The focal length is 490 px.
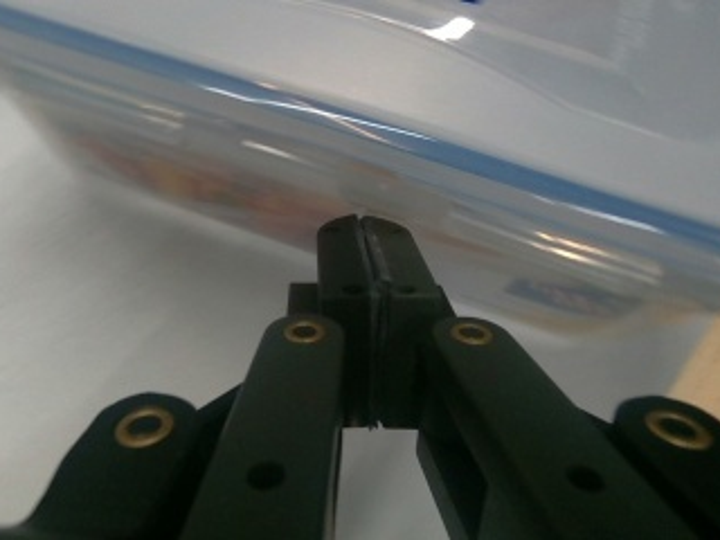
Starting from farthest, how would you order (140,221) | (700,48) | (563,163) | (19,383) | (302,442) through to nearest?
(700,48)
(563,163)
(140,221)
(19,383)
(302,442)

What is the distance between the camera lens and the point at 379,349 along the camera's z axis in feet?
0.286

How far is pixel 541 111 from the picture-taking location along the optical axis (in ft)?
0.580

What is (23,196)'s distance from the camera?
144 millimetres

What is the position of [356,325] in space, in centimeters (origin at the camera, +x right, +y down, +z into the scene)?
(-0.1, 1.0, 8.7)

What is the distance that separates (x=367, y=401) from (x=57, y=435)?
0.086m

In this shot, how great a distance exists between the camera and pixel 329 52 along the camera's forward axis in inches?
6.98

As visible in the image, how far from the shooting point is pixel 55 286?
0.134 meters

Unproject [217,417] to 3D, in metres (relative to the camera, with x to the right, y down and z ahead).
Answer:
(-0.020, 0.020, 0.066)

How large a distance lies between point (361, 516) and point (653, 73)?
7.37 inches

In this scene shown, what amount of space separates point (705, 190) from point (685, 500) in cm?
15.0

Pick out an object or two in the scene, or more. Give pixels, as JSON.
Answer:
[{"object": "box wall", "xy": [322, 169]}]

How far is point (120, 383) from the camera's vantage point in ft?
0.411

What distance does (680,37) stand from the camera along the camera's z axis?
0.654 ft

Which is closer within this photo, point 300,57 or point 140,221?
point 140,221

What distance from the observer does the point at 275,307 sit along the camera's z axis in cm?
13.7

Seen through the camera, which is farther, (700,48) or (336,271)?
(700,48)

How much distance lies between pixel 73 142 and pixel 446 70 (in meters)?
0.131
